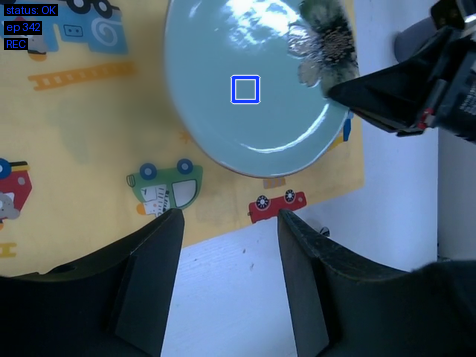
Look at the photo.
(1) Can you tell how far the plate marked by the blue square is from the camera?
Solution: about 24.2 cm
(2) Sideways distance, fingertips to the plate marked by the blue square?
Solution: 1.1 cm right
